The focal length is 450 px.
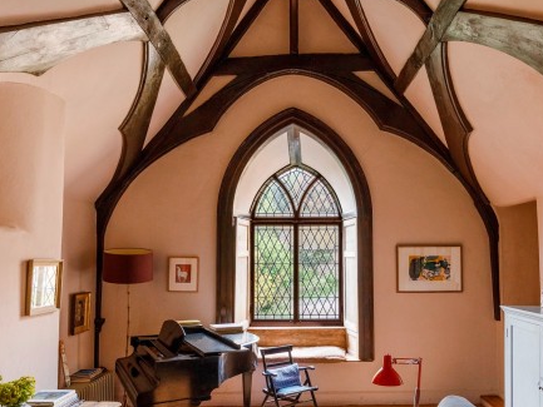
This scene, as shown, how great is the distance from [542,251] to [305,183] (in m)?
3.18

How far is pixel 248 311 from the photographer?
611cm

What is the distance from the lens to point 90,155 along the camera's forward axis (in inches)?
185

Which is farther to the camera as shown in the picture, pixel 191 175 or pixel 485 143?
pixel 191 175

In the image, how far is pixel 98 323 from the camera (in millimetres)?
5404

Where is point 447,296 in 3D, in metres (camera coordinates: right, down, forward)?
(2.17, 1.15, 5.32)

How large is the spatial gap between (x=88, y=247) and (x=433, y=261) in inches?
164

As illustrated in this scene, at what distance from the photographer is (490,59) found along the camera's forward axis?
3.50 metres

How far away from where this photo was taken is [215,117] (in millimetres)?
5681

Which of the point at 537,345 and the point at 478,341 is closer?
the point at 537,345

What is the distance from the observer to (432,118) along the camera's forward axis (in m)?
5.10

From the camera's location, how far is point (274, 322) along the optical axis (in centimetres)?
609

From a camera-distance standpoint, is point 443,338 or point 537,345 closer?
point 537,345

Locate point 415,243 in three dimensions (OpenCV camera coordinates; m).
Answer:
(1.79, 0.50, 5.42)

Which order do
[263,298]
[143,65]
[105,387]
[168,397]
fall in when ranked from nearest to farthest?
[168,397], [143,65], [105,387], [263,298]

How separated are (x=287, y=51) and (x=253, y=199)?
6.64 feet

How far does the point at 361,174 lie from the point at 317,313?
6.66 ft

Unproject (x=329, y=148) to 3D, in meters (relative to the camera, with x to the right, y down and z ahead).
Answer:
(0.74, -0.69, 5.69)

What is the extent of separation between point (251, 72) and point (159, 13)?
6.32ft

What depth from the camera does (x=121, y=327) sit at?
549 cm

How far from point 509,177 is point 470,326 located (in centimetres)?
191

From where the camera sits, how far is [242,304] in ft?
19.0

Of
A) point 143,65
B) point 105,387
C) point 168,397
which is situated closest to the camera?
point 168,397
